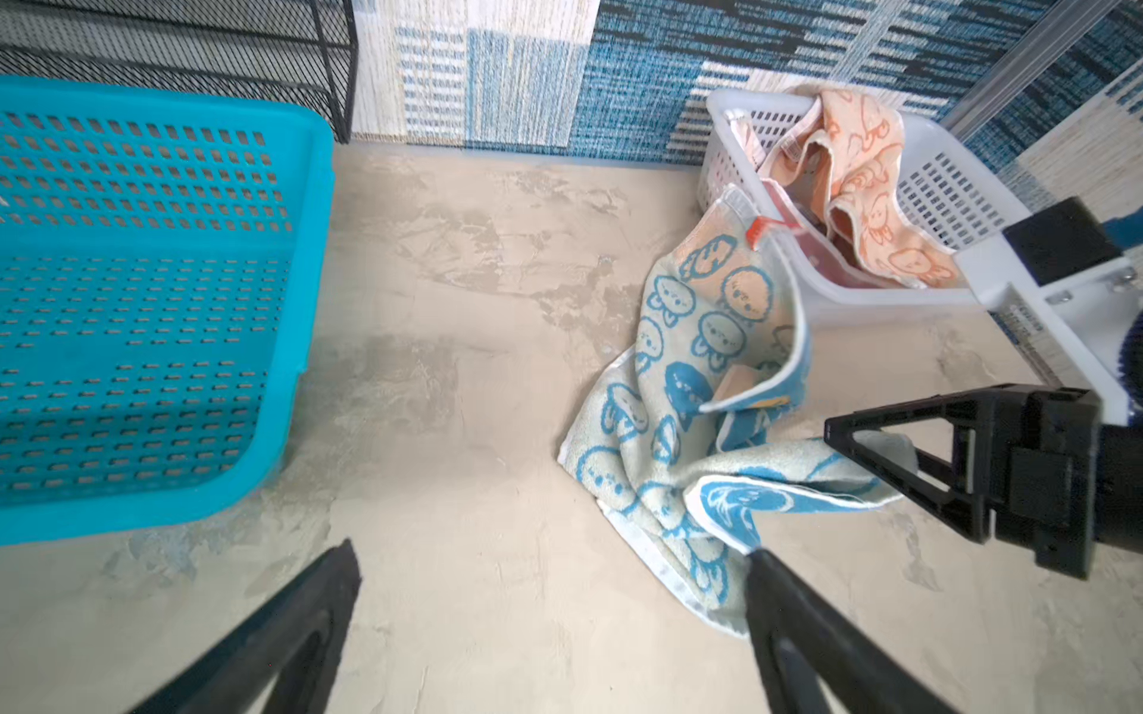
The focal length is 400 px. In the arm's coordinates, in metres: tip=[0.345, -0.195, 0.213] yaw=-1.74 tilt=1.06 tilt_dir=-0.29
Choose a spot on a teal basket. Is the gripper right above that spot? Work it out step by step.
Teal basket: pixel (155, 310)
Going straight down, the gripper lands at: (483, 610)
Error right in the image ≈ -0.260 m
Error up in the image ≈ 0.181 m
Image right, in the arm's axes = (cos(yaw), sin(yaw)) = (cos(-1.74), sin(-1.74)) = (-0.168, -0.986)
Image up, in the arm's axes = (-sin(yaw), cos(yaw)) = (0.986, -0.168)
Move = error right · image right + error up · image up = -0.260 · (-0.168, -0.986) + 0.181 · (0.986, -0.168) = (0.222, 0.226) m
Goal = tip + move = (0.345, -0.195) + (0.222, 0.226) = (0.567, 0.031) m
Distance to move = √(0.222² + 0.226²) = 0.317 m
Lined up (within 0.02 m)? 0.317 ≥ 0.02, so no
